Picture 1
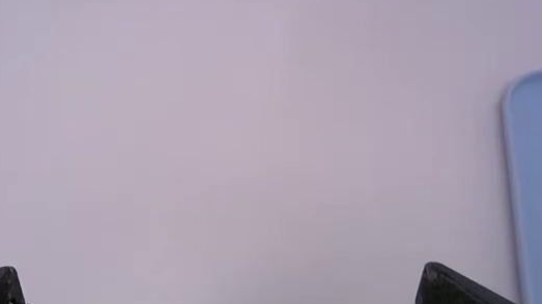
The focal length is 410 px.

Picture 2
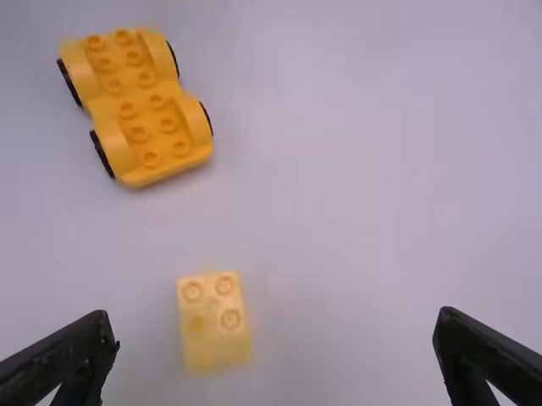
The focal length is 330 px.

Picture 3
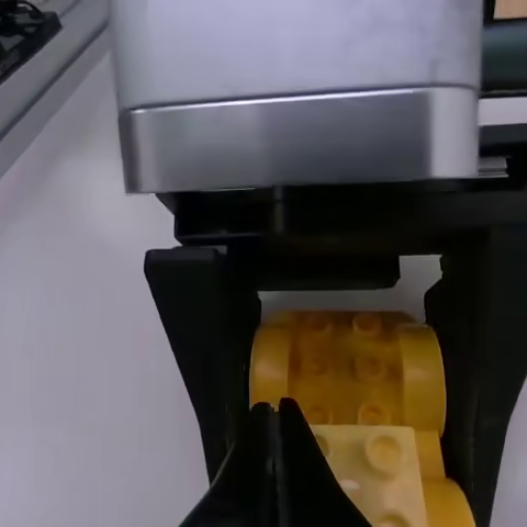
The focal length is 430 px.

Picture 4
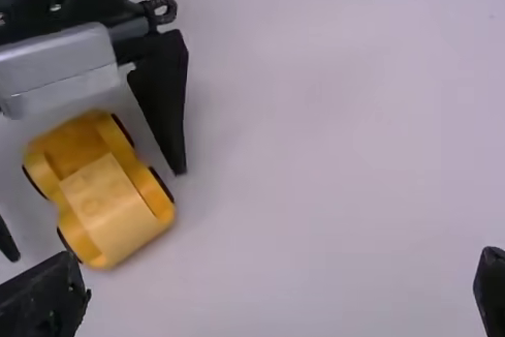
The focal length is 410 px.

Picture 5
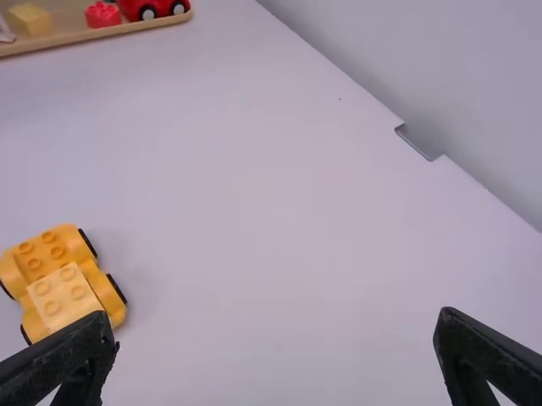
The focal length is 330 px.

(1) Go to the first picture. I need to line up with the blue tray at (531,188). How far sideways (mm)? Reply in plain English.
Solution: 215 millimetres right to line up with the blue tray at (531,188).
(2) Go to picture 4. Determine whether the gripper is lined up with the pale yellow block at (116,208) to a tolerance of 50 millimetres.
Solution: Nope
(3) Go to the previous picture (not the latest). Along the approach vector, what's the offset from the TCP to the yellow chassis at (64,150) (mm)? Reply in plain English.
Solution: The yellow chassis at (64,150) is 136 millimetres ahead.
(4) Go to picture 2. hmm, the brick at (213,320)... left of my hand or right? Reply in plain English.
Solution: Easy: left.
